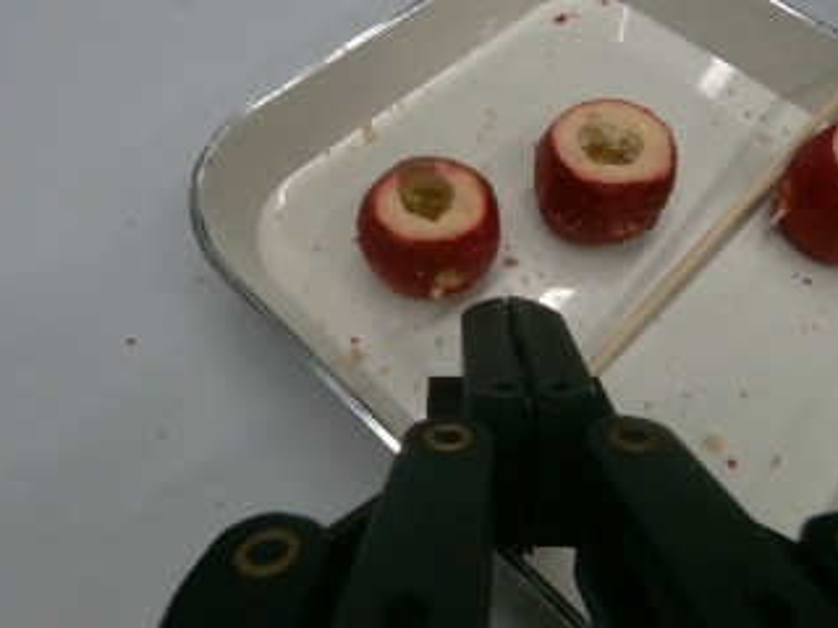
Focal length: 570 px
Question: Does the thin wooden skewer seen at (687, 268) sit sideways between the cored red fruit seen at (428, 221) and the image's right edge?
Answer: Yes

Question: From the camera's view, which side of the thin wooden skewer seen at (687, 268) should I push, left or right, to slide it toward the cored red fruit seen at (428, 221)?
Answer: Right

Question: If the robot turned its wrist camera as little as possible so that the tray seen at (781, 365) ended up dead centre, would it turn right or left?
Answer: Right

